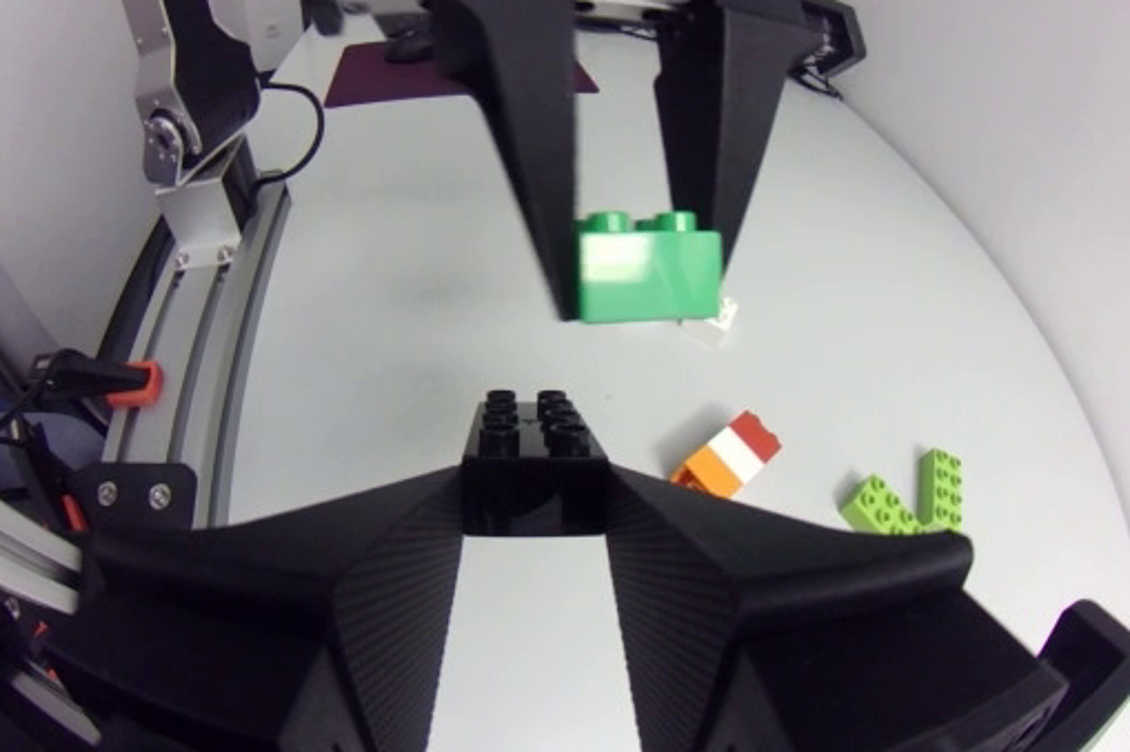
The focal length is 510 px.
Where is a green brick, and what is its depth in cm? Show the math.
Pixel: (647, 262)
Edges: (648, 221), (651, 319)
Apparent size = sqrt((651 - 648)**2 + (319 - 221)**2) = 98 px
Actual size ~ 2.1 cm
Distance = focal length * actual size / apparent size = 510 * 2.1 / 98 = 10.9 cm
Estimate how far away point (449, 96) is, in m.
0.553
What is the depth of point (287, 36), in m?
2.065
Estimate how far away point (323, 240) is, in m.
0.377
